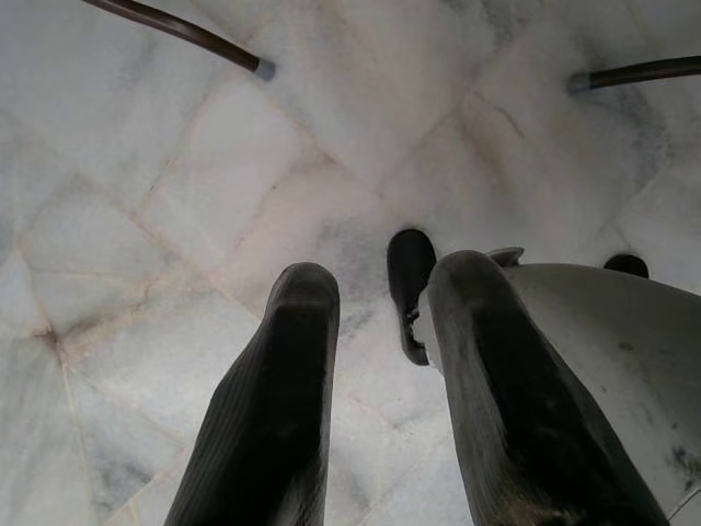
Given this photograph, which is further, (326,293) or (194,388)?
(194,388)

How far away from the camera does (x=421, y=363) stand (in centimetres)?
66.2

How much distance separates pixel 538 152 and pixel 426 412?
41.9 cm

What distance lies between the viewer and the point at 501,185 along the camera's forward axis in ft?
2.133

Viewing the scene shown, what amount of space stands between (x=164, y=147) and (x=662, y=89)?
0.726 metres

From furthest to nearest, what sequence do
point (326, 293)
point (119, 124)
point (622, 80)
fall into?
point (119, 124) → point (622, 80) → point (326, 293)

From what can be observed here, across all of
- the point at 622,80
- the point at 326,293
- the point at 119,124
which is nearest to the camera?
the point at 326,293

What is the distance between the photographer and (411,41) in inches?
25.27

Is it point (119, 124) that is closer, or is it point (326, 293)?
point (326, 293)

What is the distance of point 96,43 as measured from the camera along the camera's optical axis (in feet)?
2.127

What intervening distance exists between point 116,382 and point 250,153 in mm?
405

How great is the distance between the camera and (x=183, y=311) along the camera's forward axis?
2.201 feet

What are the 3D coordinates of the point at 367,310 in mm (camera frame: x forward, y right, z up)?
(668, 20, -74)

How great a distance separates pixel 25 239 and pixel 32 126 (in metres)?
0.167

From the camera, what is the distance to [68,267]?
26.27 inches

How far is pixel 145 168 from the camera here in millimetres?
655

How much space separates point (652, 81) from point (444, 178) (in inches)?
12.94

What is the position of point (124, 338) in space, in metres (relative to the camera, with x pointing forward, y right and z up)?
(0.675, -0.348, -0.117)

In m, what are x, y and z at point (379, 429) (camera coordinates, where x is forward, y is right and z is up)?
(0.681, 0.039, -0.256)

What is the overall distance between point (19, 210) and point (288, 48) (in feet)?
1.528

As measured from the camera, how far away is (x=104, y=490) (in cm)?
69.6

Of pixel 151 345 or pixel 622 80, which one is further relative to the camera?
pixel 151 345

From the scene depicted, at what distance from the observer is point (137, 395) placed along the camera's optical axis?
26.87 inches
